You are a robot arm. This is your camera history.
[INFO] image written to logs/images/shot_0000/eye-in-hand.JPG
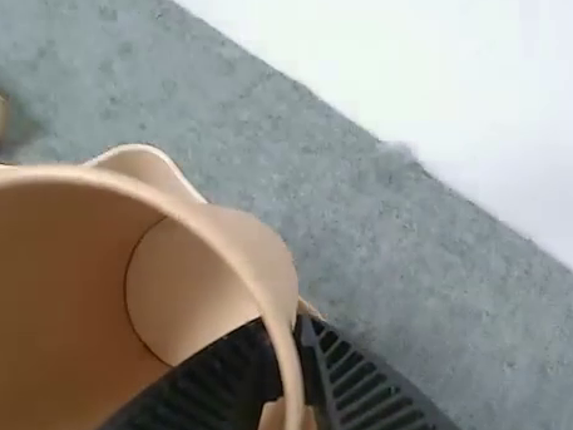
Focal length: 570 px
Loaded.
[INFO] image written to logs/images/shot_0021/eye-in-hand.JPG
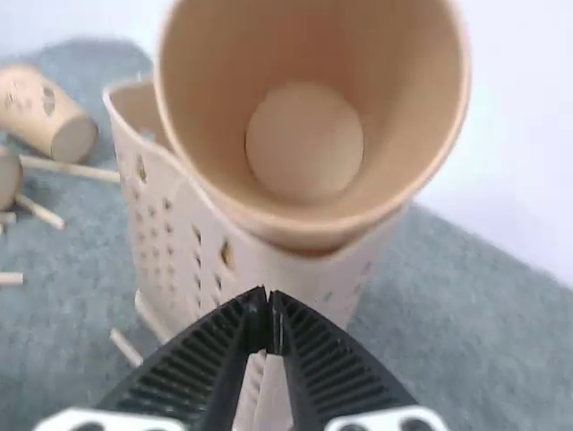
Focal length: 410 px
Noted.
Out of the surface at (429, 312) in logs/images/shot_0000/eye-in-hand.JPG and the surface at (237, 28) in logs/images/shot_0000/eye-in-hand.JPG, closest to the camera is the surface at (429, 312) in logs/images/shot_0000/eye-in-hand.JPG.
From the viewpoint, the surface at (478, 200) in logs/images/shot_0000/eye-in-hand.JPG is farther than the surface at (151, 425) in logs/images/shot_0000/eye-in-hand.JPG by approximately 0.361 m.
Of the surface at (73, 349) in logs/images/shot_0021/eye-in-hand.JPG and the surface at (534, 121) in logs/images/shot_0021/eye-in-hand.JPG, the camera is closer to the surface at (73, 349) in logs/images/shot_0021/eye-in-hand.JPG.
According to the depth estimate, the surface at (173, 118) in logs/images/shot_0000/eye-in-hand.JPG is 0.465 m from the camera.
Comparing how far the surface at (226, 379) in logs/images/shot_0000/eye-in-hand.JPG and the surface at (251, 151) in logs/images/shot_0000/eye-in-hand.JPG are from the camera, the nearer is the surface at (226, 379) in logs/images/shot_0000/eye-in-hand.JPG.
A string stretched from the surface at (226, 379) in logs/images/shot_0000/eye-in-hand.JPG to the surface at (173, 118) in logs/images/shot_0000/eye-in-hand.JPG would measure 0.383 m.
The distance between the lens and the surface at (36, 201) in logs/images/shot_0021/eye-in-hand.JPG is 0.385 m.
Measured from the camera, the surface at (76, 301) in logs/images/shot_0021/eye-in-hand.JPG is 0.315 m away.
